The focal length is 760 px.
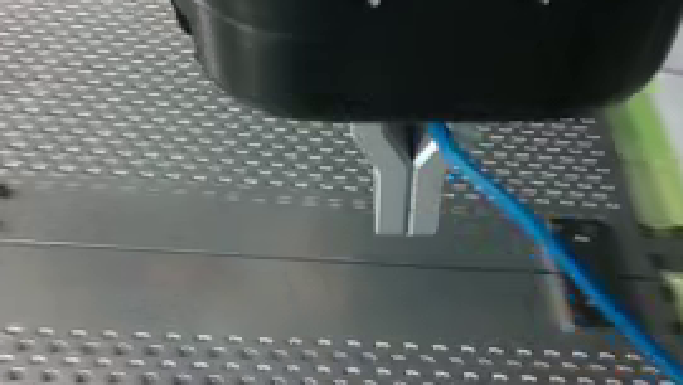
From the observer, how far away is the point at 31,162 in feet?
1.93

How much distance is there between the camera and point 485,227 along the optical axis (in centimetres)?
60.0

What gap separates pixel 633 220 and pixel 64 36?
0.52 meters

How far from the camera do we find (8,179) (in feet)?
1.89

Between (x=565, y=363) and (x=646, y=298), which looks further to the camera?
(x=646, y=298)

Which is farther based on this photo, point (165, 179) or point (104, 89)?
point (104, 89)

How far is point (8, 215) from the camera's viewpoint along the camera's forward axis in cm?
55.5

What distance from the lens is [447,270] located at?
0.57 m

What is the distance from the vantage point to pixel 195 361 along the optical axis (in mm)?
499

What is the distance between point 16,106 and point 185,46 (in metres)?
0.15

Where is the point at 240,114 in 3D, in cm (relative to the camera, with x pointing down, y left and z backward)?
(-6.6, 8.6, -64.9)

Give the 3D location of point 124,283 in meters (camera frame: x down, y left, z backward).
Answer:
(0.062, 0.149, -0.530)

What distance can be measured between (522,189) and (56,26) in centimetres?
43.8

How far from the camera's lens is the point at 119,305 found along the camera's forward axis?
51.8 cm

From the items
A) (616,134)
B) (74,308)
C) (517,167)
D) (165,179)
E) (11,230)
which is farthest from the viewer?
(616,134)

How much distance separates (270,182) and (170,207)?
0.08 metres

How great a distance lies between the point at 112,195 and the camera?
577 millimetres

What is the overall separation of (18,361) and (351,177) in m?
0.27

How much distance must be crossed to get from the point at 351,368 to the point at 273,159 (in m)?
0.19

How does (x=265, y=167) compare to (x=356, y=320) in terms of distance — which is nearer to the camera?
(x=356, y=320)

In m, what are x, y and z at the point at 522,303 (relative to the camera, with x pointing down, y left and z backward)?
(0.081, -0.132, -0.559)

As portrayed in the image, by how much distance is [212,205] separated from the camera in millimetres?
583

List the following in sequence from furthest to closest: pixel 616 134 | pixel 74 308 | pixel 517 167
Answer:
pixel 616 134 > pixel 517 167 > pixel 74 308
